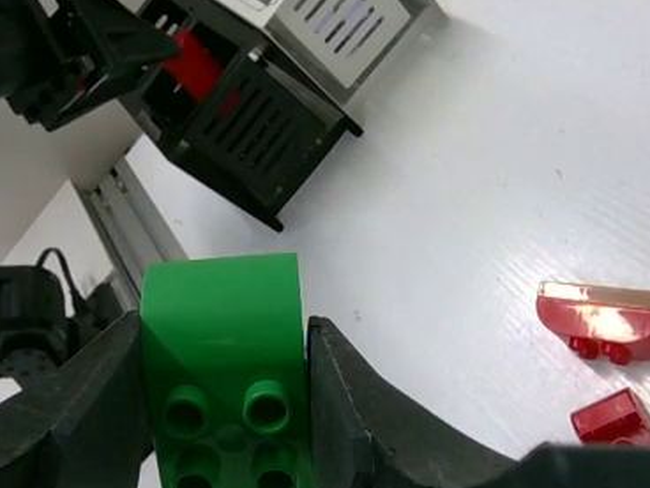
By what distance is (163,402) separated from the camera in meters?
0.13

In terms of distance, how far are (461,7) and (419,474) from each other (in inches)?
21.04

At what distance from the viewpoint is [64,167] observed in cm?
79.7

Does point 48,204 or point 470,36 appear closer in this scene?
point 470,36

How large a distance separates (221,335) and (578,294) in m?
0.29

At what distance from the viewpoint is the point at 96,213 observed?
30.51 inches

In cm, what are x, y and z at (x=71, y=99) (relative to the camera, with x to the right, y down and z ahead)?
(-15.9, -9.1, 42.1)

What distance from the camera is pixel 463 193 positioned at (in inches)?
18.84

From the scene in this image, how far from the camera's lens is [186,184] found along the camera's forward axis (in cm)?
67.2

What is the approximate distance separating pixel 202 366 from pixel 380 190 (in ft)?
1.33

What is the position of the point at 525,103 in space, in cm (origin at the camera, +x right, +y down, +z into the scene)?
(13.3, -9.4, 47.9)

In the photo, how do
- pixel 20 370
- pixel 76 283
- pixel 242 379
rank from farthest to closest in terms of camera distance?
pixel 76 283 → pixel 20 370 → pixel 242 379

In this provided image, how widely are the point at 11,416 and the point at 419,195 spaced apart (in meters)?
0.43

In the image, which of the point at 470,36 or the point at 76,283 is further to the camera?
the point at 76,283

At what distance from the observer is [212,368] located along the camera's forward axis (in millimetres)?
129

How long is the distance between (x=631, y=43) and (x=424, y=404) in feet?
0.85

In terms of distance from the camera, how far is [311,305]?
517 mm

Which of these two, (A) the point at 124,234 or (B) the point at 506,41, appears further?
(A) the point at 124,234

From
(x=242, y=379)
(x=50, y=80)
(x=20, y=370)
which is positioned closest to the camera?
(x=242, y=379)

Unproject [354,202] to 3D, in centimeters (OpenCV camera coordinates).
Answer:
(2.1, -3.2, 53.4)

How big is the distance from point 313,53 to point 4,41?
22.2 cm

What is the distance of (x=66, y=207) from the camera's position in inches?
30.88

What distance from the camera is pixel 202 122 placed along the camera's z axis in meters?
0.48
